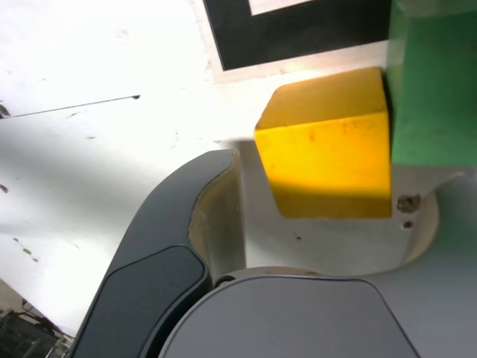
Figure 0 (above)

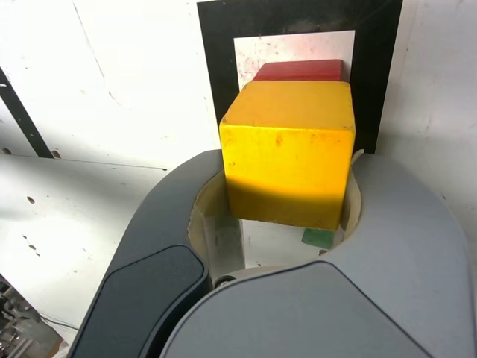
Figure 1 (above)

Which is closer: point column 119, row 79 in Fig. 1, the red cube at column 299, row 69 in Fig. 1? red cube at column 299, row 69 in Fig. 1
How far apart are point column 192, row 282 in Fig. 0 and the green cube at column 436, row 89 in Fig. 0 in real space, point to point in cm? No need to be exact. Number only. 8
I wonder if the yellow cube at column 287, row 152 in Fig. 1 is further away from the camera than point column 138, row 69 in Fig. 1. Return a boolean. False
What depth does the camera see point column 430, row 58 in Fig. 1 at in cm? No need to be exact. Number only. 14
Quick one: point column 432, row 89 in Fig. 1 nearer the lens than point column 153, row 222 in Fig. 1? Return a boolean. False
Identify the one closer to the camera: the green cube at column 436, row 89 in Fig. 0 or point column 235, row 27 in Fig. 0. green cube at column 436, row 89 in Fig. 0
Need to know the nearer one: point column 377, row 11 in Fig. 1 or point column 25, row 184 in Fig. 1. point column 377, row 11 in Fig. 1
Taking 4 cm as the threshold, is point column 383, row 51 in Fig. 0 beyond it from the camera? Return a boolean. True
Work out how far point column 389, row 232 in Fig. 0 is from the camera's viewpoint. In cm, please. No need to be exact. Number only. 15
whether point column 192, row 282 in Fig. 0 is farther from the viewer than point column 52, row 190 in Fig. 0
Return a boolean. False
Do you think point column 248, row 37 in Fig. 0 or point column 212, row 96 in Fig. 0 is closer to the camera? point column 248, row 37 in Fig. 0
